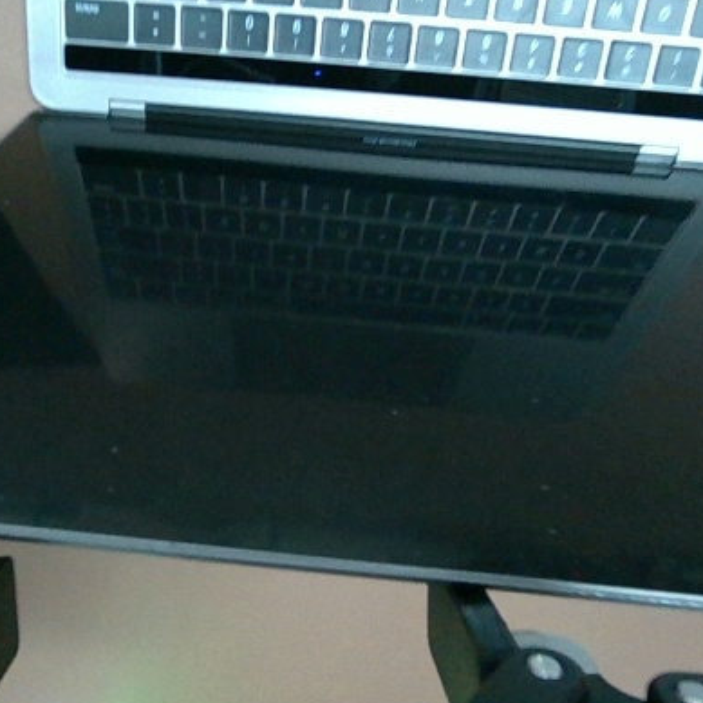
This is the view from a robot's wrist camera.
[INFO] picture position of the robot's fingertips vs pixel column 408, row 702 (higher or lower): Higher
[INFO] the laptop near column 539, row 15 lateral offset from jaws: Right 4.5 inches
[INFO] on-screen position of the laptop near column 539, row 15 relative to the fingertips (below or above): Above
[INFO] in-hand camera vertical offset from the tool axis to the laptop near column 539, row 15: Up 6.5 inches
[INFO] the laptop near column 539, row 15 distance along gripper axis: 4.7 inches
